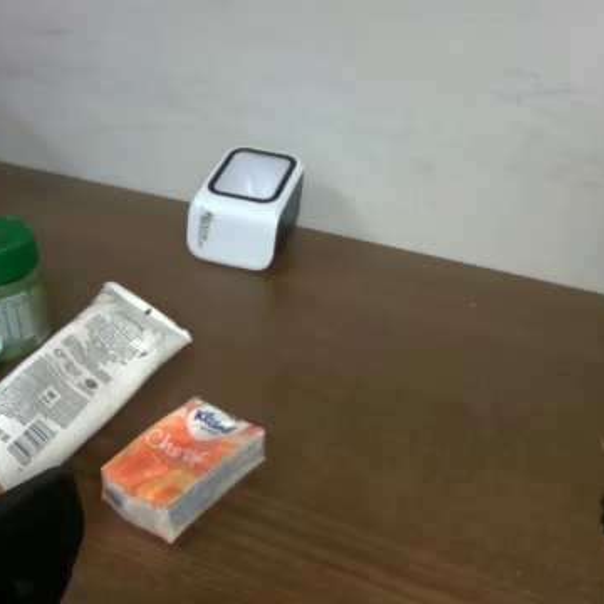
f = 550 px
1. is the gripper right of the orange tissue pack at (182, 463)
yep
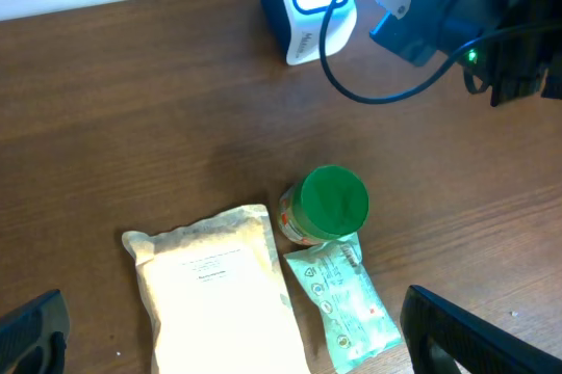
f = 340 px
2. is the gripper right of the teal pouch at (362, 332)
nope
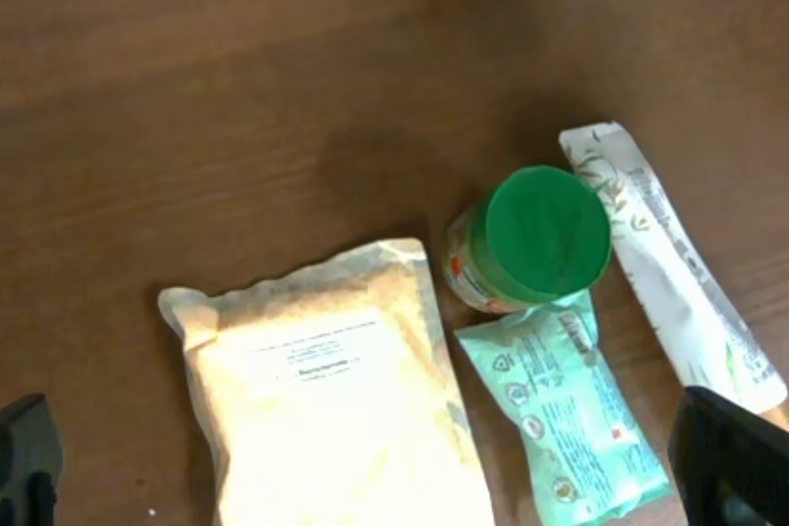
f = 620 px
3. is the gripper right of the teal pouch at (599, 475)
nope
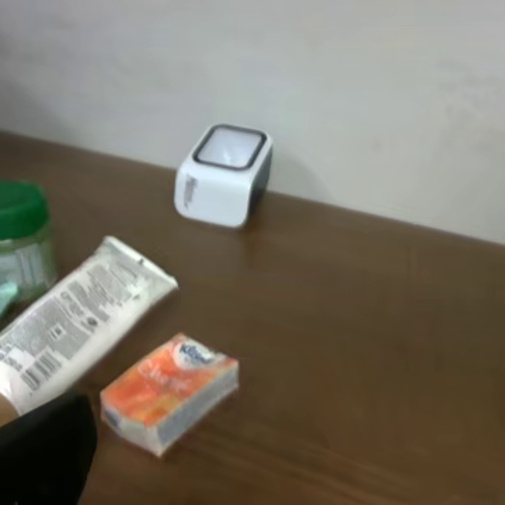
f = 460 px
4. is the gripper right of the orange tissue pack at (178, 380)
yep
